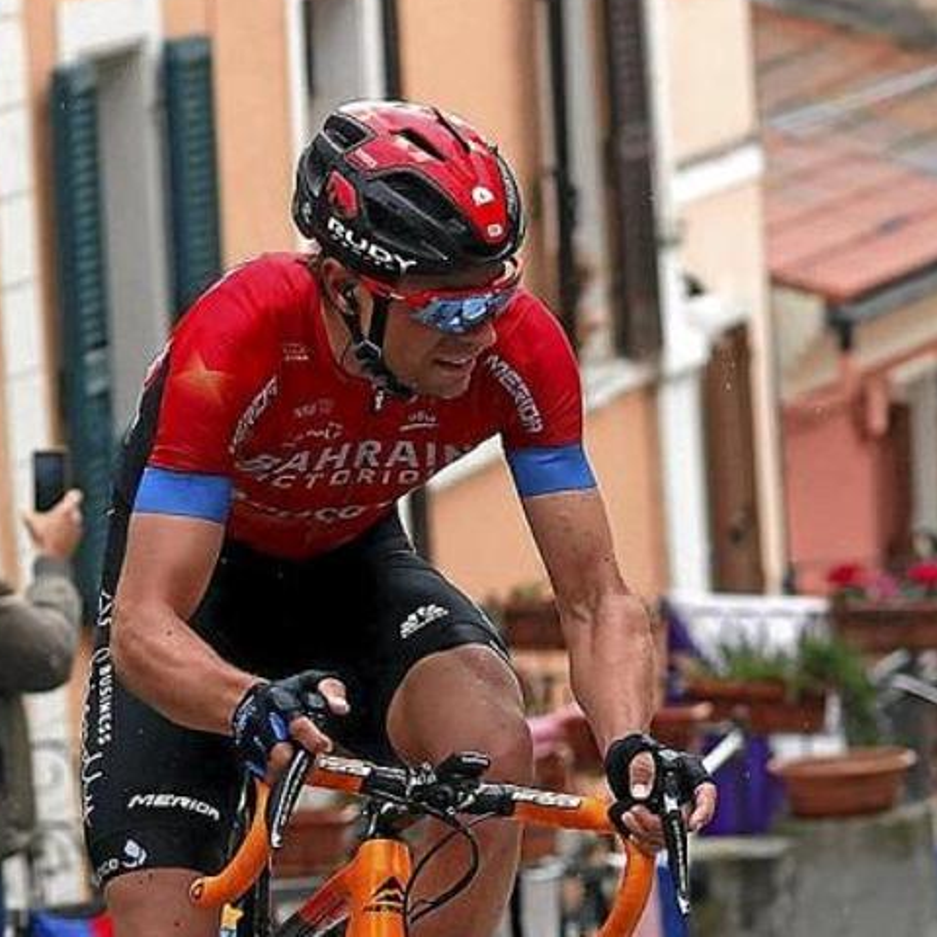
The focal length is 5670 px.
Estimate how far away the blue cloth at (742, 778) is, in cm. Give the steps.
Endpoints: (745, 733), (745, 836)
True size ≈ 28.4 cm
Size in pixels = 836 − 733 = 103 px
Distance = focal length × true size / size in pixels = 5670 × 28.4 / 103 = 1563.4 cm
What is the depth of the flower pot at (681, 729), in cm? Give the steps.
Endpoints: (651, 723), (709, 723)
True size ≈ 16.3 cm
Size in pixels = 709 − 651 = 58 px
Distance = focal length × true size / size in pixels = 5670 × 16.3 / 58 = 1593.5 cm
